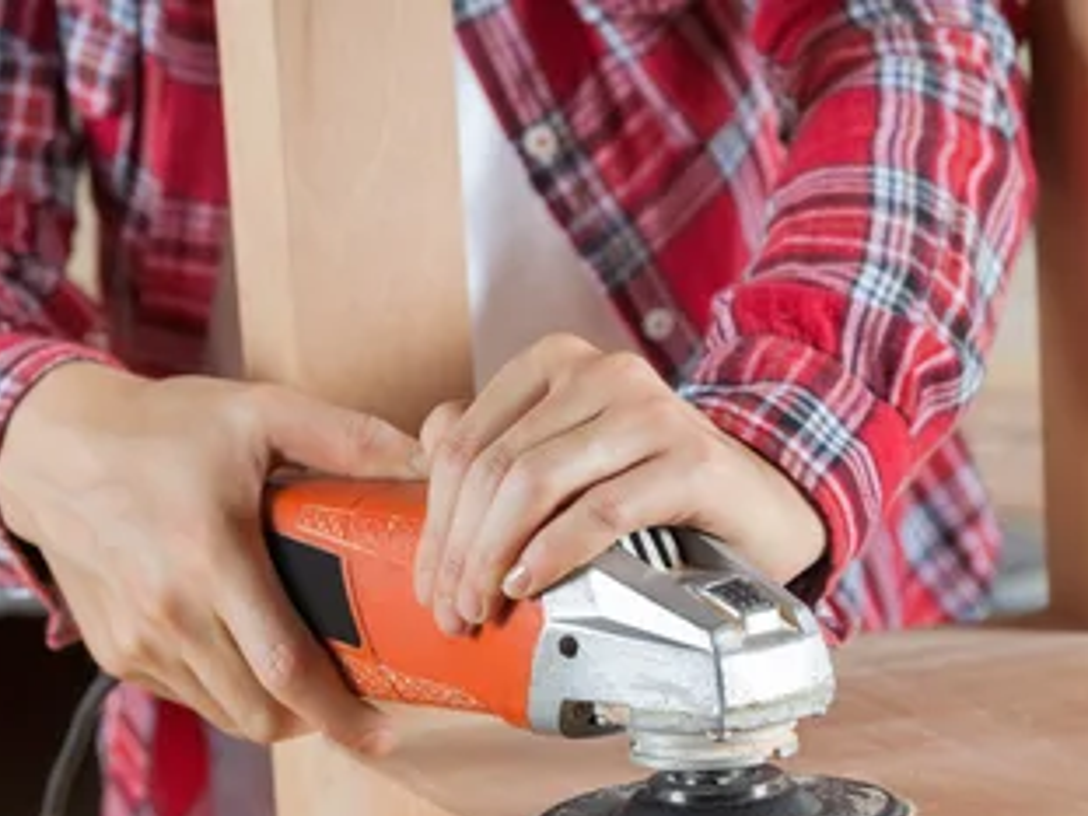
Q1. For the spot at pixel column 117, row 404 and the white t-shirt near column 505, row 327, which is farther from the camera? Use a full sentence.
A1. Of the spot at pixel column 117, row 404 and the white t-shirt near column 505, row 327, the camera is farther from the white t-shirt near column 505, row 327.

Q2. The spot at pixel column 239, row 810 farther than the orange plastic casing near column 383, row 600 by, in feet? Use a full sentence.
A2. How much farther the spot at pixel column 239, row 810 is than the orange plastic casing near column 383, row 600 from the camera: 1.8 feet.

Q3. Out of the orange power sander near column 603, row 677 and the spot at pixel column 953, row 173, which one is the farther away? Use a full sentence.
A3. Between the orange power sander near column 603, row 677 and the spot at pixel column 953, row 173, the one lying at greater depth is the spot at pixel column 953, row 173.

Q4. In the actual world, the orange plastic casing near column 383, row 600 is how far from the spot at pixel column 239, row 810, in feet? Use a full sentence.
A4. Measured in 3D, the distance from the orange plastic casing near column 383, row 600 to the spot at pixel column 239, row 810 is 1.8 feet.

